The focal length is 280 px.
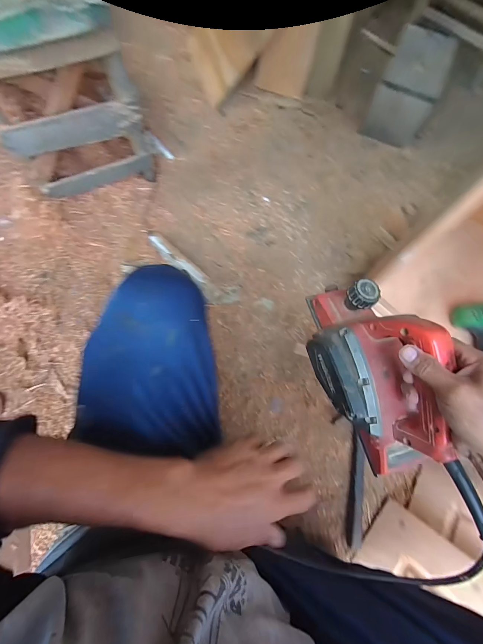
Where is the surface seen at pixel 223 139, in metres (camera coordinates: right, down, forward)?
(-0.063, -0.652, 0.981)

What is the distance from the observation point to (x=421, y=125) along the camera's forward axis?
97.4cm

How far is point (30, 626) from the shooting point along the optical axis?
0.461 ft

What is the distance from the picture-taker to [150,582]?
0.609 feet

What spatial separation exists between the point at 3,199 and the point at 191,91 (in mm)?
872

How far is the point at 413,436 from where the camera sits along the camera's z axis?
312 millimetres

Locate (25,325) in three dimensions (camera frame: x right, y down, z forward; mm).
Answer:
(-510, 7, 648)

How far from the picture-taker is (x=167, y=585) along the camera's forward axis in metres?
0.19

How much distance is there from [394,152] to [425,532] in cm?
117.5

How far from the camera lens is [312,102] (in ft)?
3.54

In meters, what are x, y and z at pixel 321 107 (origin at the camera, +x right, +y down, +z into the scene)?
(0.314, -0.839, 1.075)

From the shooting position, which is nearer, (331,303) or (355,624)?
(355,624)

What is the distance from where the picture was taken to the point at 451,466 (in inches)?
11.48

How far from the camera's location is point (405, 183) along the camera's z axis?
0.94 m

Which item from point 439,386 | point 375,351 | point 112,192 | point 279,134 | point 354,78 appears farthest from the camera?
point 354,78

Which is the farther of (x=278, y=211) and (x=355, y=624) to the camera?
(x=278, y=211)

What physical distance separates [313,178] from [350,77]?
74.0 cm

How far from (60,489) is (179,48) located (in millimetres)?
1448

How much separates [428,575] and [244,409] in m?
0.44

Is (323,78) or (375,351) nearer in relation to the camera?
(375,351)

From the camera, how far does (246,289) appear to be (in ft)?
2.48

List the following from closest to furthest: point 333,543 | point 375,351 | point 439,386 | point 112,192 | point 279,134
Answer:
point 439,386 → point 375,351 → point 333,543 → point 112,192 → point 279,134

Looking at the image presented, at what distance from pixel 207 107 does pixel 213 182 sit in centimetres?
36.3
